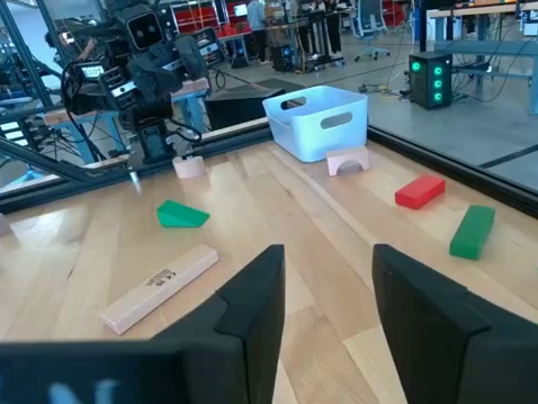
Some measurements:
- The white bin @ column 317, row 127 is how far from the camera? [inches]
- It's about 23.0 in away.
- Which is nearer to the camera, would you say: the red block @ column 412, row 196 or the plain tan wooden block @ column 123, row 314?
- The plain tan wooden block, by the look of it.
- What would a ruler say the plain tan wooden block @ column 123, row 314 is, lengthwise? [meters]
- Around 0.122 m long.
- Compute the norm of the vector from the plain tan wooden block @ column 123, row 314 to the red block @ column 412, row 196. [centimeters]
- Around 33.0 cm, point to point.
